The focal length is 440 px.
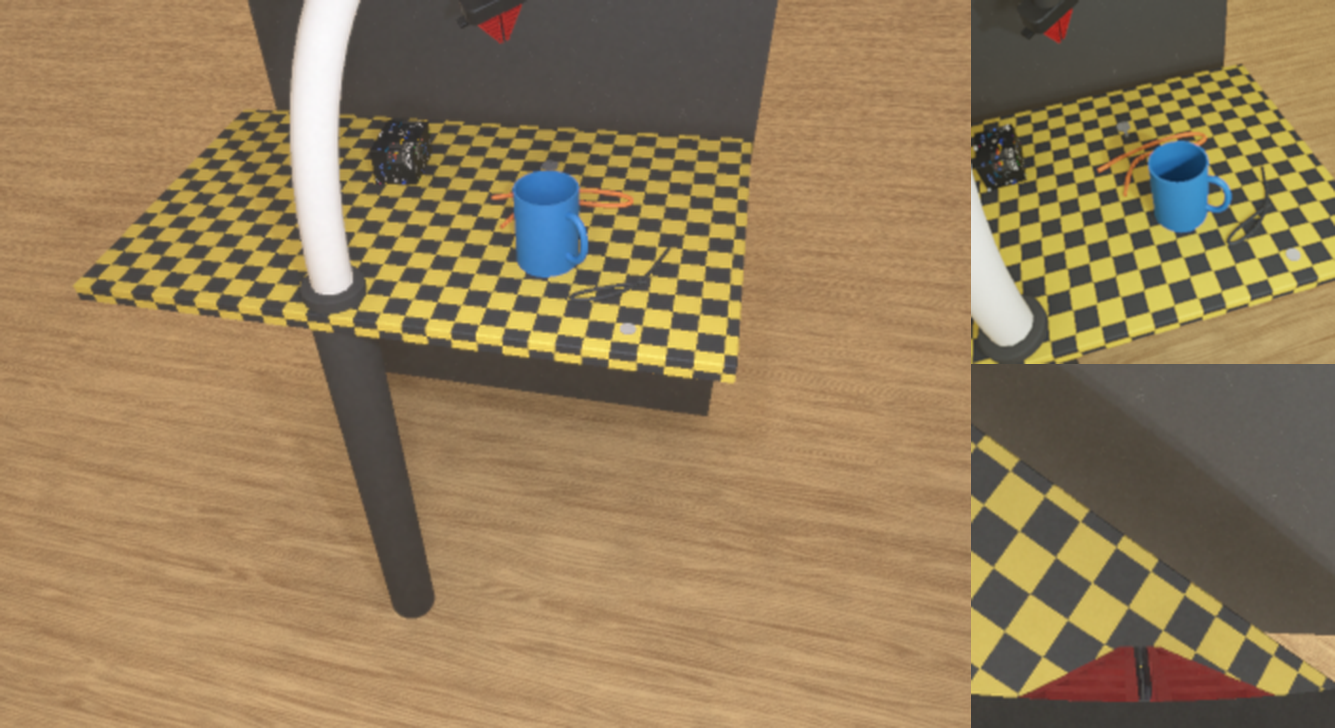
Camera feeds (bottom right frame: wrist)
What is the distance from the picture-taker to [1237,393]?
1.078 feet

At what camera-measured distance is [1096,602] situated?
0.337m

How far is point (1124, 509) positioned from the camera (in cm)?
69.2

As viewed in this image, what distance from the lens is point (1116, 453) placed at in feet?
1.757

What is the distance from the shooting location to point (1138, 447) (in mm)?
492

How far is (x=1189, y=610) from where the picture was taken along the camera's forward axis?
0.361 m

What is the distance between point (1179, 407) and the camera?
38.6 centimetres
